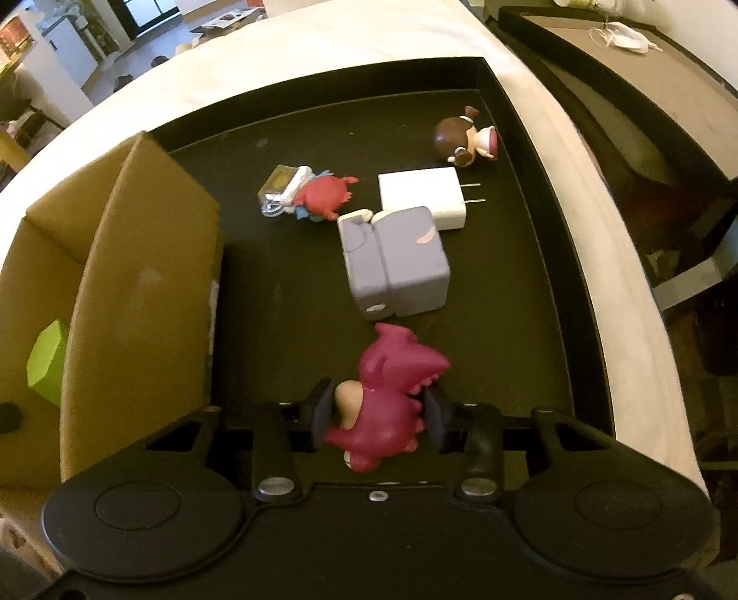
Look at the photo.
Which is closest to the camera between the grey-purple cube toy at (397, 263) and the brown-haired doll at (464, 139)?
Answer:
The grey-purple cube toy
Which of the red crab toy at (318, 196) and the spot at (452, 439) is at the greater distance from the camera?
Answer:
The red crab toy at (318, 196)
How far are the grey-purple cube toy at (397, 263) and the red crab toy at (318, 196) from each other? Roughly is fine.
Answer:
71 mm
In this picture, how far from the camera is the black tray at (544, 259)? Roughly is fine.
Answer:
175 mm
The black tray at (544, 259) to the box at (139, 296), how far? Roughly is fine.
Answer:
200 mm
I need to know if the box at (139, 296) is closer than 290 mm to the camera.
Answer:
Yes
